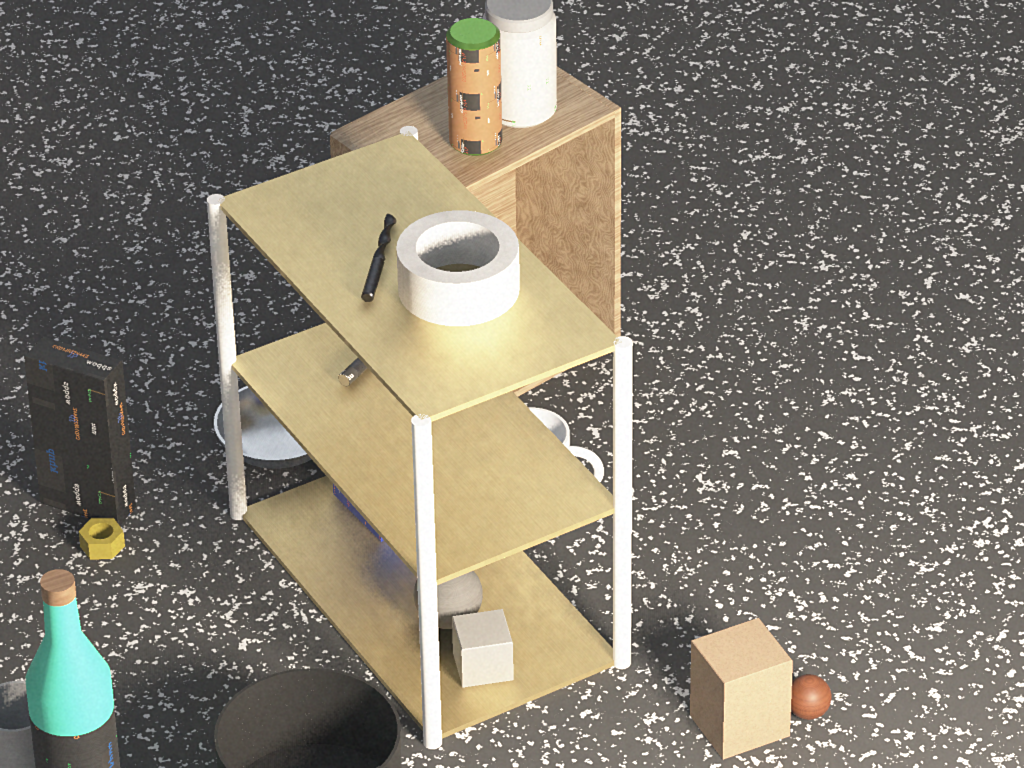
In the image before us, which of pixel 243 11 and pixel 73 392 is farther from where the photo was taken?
pixel 243 11

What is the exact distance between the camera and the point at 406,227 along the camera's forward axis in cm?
386.9

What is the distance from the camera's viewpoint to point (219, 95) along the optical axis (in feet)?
15.503

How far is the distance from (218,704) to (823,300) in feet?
2.846

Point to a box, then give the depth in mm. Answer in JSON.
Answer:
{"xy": [80, 430], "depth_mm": 4077}

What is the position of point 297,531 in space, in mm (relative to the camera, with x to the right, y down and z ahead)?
(-213, 147, 4121)

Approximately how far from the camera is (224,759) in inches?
150.00

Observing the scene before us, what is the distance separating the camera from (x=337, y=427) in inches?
155.28

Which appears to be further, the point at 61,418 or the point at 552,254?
the point at 552,254

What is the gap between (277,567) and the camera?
4.089 meters

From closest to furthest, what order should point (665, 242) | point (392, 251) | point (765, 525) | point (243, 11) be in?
point (392, 251) < point (765, 525) < point (665, 242) < point (243, 11)

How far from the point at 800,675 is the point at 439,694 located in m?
0.359

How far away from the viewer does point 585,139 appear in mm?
4236

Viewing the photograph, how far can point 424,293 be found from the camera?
373.9cm

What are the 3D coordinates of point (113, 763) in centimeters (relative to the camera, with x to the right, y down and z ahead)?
(-35.9, 34.2, 374.1)

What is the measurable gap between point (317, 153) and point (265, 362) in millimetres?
656

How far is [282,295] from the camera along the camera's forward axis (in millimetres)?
4432

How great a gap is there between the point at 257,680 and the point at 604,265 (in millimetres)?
710
